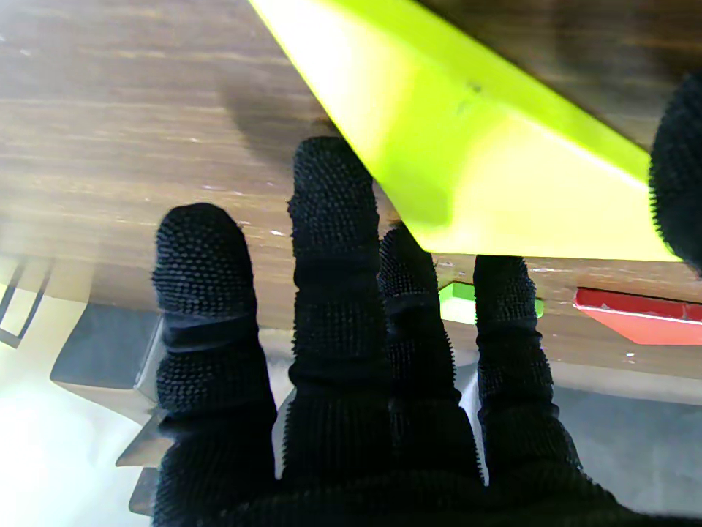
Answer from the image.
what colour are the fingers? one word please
black

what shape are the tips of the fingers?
the fingertips are rounded.

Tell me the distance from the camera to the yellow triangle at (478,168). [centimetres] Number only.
8.1

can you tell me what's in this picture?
textured black fingers are reaching by a big bright yellow piece on a brown wood-grain surface, with smaller green and red pieces nearby.

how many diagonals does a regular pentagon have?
five diagonals

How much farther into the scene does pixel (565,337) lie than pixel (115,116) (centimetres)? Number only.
16.9

